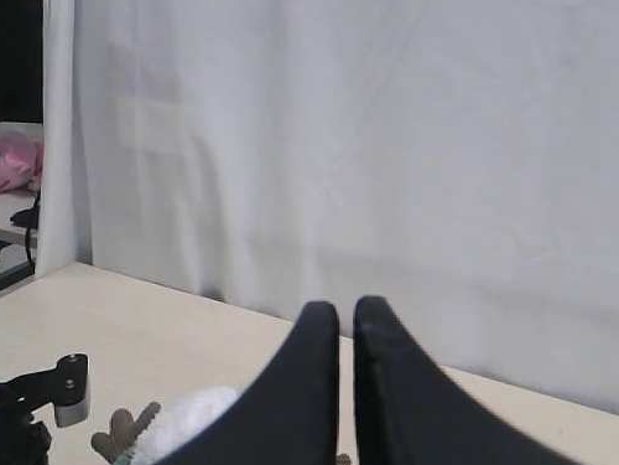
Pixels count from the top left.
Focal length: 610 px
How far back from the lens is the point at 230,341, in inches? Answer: 32.5 inches
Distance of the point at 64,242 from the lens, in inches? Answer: 39.2 inches
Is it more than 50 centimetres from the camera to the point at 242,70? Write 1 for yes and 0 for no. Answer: 1
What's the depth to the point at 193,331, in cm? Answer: 84.4 centimetres
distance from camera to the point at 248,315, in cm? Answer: 88.4 centimetres
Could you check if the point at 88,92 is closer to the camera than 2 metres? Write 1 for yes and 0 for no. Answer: 1
